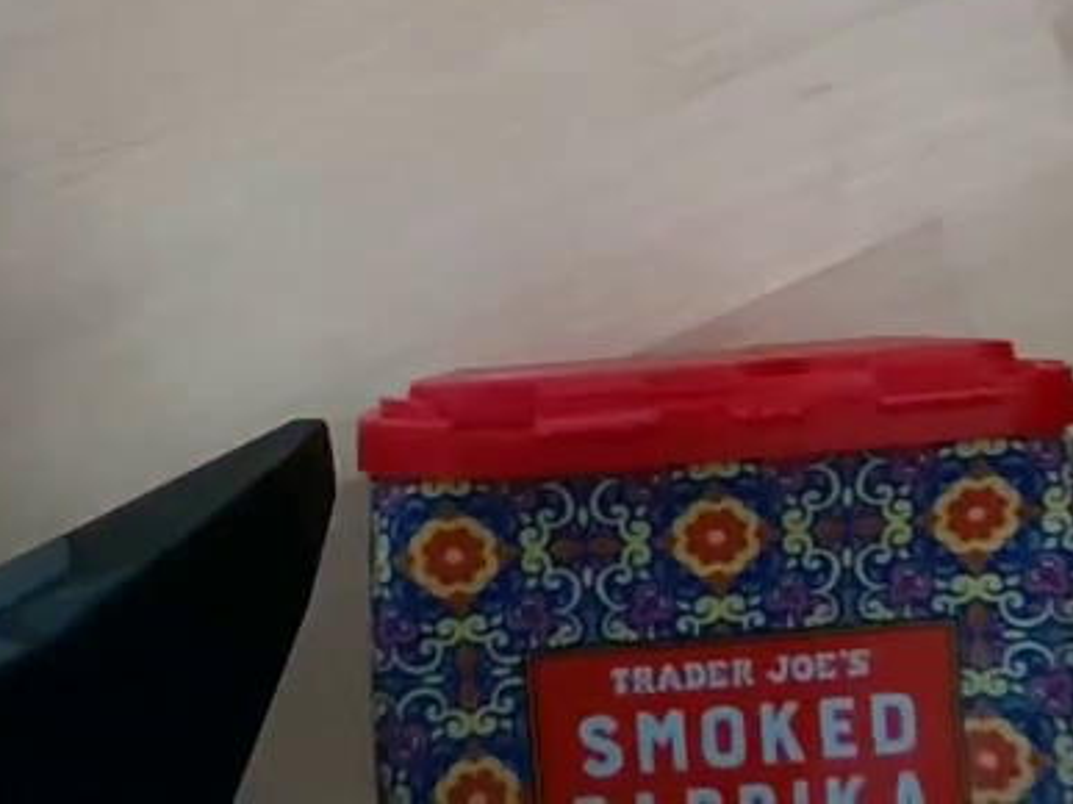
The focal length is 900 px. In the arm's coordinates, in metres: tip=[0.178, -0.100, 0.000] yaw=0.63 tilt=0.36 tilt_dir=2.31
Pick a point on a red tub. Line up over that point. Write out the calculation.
Red tub: pixel (719, 614)
Where the gripper would land: (668, 462)
Gap right in the picture: about 0.003 m
Gap up in the picture: about -0.008 m
Picture right, in the arm's axes = (cos(yaw), sin(yaw)) = (cos(0.63), sin(0.63)) = (0.808, 0.589)
Picture up, in the arm's axes = (-sin(yaw), cos(yaw)) = (-0.589, 0.808)
Move = gap right * picture right + gap up * picture up = 0.003 * (0.808, 0.589) + (-0.008) * (-0.589, 0.808) = (0.007, -0.005) m
New position = tip + move = (0.178, -0.100) + (0.007, -0.005) = (0.185, -0.105) m
Distance to move = sqrt(0.007^2 + (-0.005)^2) = 0.009 m
Already lined up (within 0.02 m)? 0.009 < 0.02, so yes
